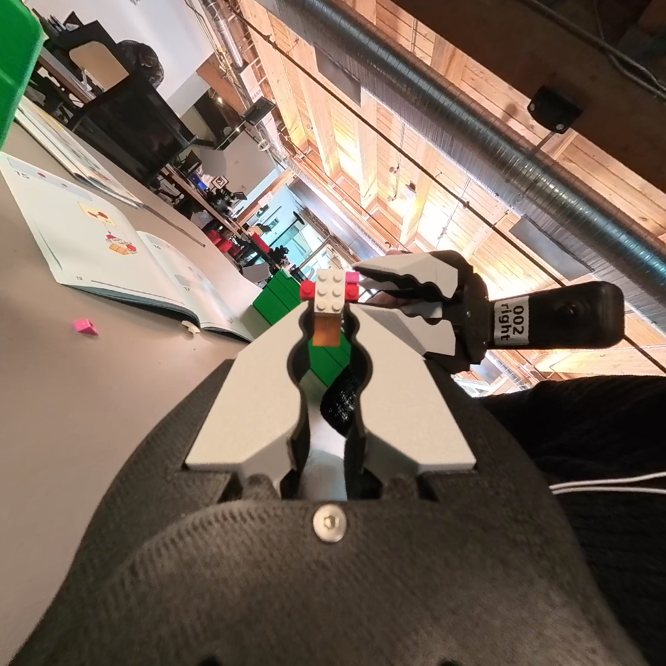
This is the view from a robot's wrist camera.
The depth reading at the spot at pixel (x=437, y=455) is 6.6 centimeters.
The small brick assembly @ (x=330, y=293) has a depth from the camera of 14.3 centimeters.
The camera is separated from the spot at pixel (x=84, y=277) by 18.7 centimeters.
